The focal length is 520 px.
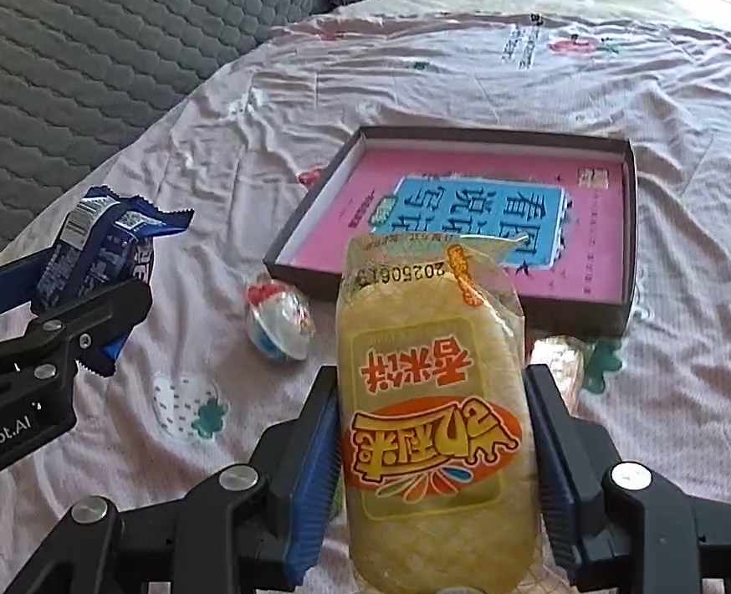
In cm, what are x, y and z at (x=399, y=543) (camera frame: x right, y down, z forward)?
(0.5, 4.7, 8.9)

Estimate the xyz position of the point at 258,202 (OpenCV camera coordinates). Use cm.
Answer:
(-12.2, -10.3, 56.2)

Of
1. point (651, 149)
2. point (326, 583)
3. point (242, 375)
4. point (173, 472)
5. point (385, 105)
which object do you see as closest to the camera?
point (326, 583)

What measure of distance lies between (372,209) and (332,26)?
0.609 meters

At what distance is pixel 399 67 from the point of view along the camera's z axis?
723 mm

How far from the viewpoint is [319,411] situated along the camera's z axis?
0.101 meters

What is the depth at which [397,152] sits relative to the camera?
565mm

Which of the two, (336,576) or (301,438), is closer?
(301,438)

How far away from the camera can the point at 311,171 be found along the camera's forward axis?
1.906ft

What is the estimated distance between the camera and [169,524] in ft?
0.246

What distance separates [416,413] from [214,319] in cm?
37.0

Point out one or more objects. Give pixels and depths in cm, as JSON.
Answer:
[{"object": "yellow rice-cracker packet", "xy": [434, 416], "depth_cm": 9.9}, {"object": "round candy", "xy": [279, 320], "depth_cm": 37.8}]

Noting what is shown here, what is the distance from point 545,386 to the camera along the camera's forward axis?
0.102m

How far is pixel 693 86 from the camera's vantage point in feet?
1.753

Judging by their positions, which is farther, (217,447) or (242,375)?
(242,375)

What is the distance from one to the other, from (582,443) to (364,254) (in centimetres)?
6.9

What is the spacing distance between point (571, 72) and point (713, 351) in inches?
18.55

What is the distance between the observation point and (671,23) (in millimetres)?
726
